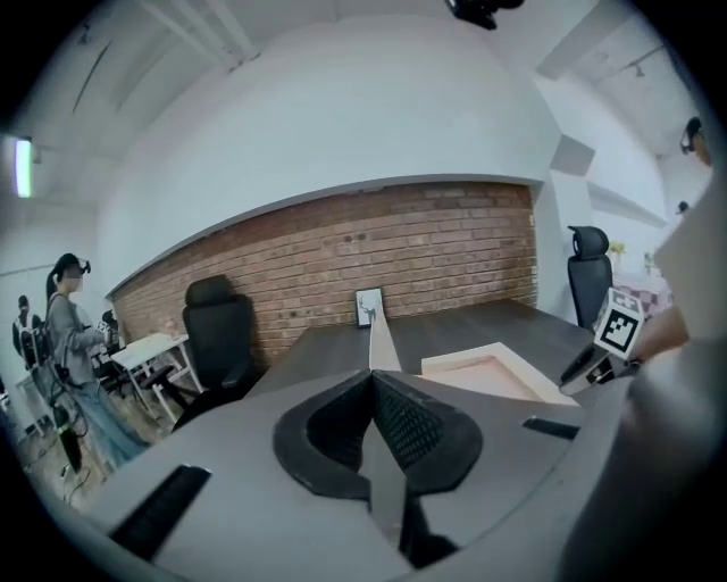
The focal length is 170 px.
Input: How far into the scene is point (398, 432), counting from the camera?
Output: about 3.0 inches
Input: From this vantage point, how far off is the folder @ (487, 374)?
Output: about 13.8 inches
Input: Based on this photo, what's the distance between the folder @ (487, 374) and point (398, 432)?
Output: about 16.5 inches
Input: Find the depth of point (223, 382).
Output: about 19.4 inches
